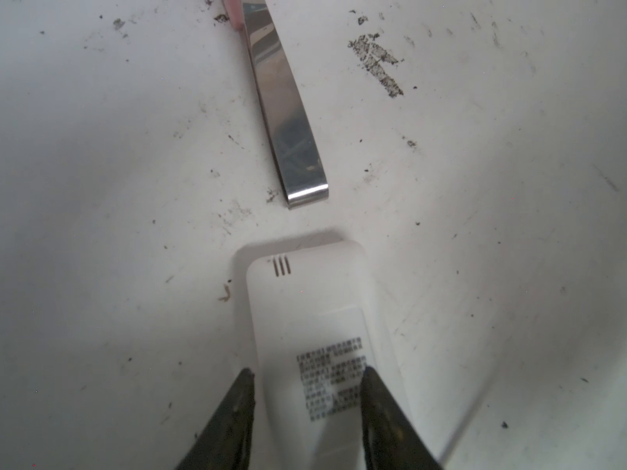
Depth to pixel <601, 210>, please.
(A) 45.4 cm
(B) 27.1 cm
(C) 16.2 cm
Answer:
C
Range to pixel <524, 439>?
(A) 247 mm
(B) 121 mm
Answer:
B
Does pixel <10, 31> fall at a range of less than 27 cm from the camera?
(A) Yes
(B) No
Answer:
A
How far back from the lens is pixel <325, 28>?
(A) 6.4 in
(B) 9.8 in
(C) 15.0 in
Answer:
A
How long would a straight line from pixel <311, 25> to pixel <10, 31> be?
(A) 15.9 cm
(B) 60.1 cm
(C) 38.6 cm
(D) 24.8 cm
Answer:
A
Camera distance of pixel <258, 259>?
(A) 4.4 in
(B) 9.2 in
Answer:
A
